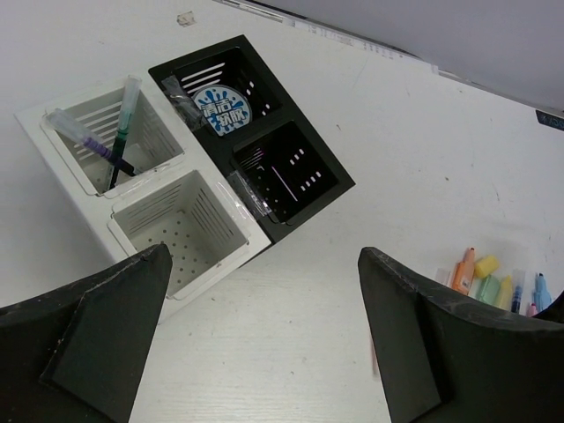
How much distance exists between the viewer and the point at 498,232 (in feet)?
1.86

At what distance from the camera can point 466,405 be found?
69 mm

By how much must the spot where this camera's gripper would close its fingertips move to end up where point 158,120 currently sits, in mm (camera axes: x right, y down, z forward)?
(-95, -97, 145)

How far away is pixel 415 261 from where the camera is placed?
49.4 cm

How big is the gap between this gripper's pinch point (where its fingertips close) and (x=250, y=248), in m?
0.13

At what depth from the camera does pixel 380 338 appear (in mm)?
119

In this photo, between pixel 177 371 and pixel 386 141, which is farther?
pixel 386 141

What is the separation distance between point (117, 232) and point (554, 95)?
0.91 meters

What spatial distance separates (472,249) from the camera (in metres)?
0.53

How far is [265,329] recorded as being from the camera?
393mm

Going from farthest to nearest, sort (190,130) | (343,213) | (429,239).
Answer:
(429,239) > (343,213) > (190,130)

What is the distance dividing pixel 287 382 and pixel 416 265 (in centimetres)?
24.4

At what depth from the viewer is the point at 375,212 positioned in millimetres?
495

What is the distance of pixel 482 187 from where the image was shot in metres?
0.59

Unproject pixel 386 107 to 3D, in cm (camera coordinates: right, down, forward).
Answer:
(18.3, -17.8, 56.8)

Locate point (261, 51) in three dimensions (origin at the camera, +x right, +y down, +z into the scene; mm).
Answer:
(-21, -244, 514)

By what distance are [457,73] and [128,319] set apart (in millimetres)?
780

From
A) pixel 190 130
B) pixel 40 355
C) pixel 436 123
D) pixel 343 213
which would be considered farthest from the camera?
pixel 436 123

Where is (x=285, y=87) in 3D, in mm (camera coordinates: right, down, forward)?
(16, -187, 509)

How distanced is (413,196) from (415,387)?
1.572 feet

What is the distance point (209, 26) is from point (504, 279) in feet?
1.93

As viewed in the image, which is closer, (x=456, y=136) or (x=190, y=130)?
(x=190, y=130)

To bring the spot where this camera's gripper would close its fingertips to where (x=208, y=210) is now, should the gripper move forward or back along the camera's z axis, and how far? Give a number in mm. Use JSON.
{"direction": "forward", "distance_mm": 165}

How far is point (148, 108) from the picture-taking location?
0.29 m

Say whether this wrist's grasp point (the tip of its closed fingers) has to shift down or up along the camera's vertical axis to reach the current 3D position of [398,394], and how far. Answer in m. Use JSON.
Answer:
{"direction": "down", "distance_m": 0.036}

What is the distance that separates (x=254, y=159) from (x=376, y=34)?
16.67 inches

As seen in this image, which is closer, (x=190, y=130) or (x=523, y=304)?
(x=190, y=130)
